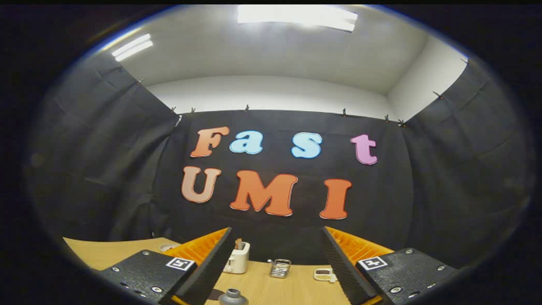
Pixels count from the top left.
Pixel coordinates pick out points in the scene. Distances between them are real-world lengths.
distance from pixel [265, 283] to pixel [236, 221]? Roughly 47.2 cm.
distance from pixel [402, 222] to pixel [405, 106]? Roughly 176.8 cm.
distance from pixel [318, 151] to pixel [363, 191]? Roughly 41.7 cm.
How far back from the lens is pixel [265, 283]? Roughly 53.8 cm.
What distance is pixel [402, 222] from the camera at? Roughly 79.1 cm.
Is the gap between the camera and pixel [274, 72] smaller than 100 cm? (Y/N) N.
